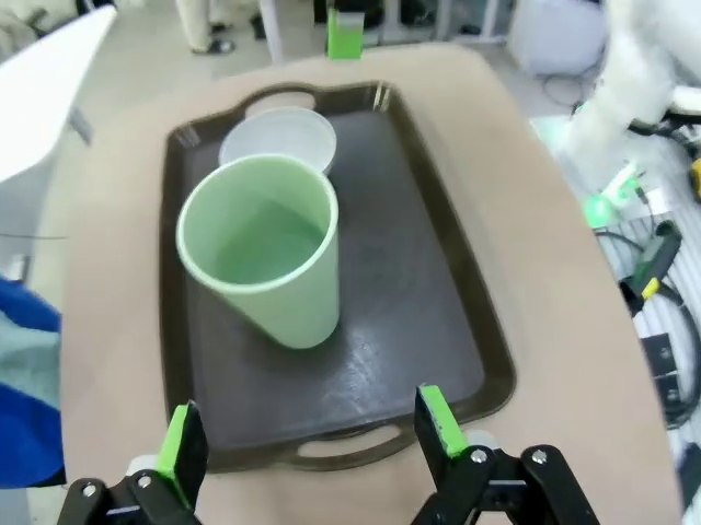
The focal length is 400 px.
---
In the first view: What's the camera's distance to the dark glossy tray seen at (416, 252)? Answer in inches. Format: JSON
{"estimate_in": 14.7}
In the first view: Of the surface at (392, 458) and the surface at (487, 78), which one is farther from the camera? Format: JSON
{"estimate": "surface at (487, 78)"}
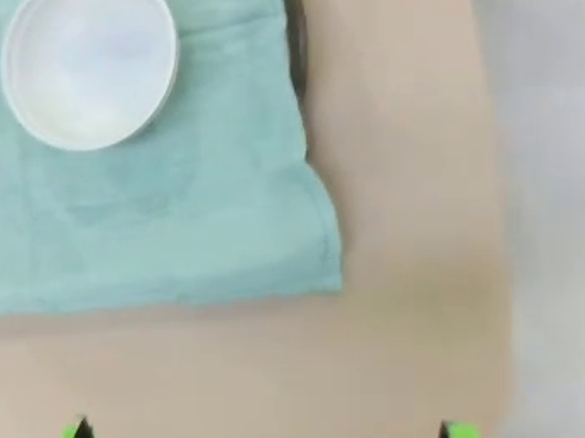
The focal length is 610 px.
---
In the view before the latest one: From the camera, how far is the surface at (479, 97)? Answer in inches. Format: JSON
{"estimate_in": 18.6}
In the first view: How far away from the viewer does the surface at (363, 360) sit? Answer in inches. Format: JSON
{"estimate_in": 13.0}
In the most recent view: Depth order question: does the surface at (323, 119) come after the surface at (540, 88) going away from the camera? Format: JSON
{"estimate": false}
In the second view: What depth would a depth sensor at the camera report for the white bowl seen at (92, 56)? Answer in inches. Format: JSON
{"estimate_in": 15.1}
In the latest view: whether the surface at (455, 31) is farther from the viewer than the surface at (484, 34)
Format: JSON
{"estimate": false}
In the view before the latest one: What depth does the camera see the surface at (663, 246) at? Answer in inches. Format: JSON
{"estimate_in": 18.3}
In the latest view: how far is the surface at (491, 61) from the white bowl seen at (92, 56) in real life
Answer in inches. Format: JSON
{"estimate_in": 40.9}
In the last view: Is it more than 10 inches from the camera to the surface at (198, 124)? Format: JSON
{"estimate": true}
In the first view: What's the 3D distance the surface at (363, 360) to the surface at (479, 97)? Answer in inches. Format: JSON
{"estimate_in": 14.8}
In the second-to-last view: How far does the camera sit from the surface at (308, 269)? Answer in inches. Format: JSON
{"estimate_in": 7.6}
